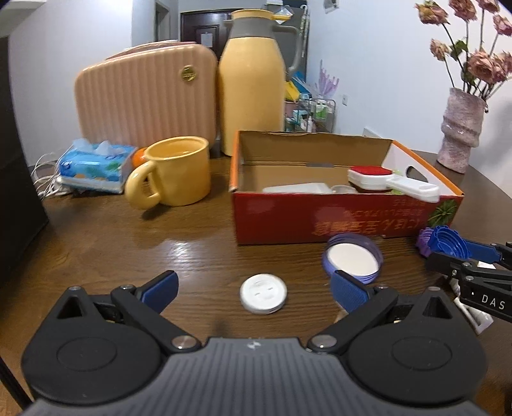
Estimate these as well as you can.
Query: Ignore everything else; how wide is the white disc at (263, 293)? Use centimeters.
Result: 4.3
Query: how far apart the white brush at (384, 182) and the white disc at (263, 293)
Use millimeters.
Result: 216
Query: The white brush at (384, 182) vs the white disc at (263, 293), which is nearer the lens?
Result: white disc
